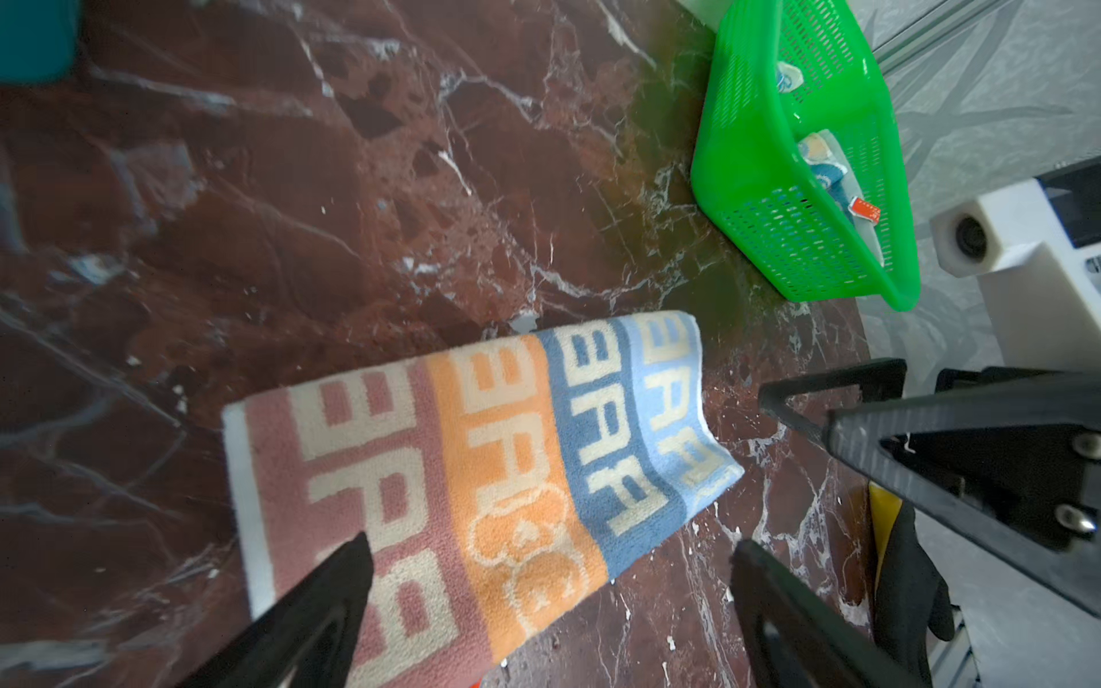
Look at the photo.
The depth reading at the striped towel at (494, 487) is 18 cm.
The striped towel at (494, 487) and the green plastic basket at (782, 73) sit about 59 cm from each other.
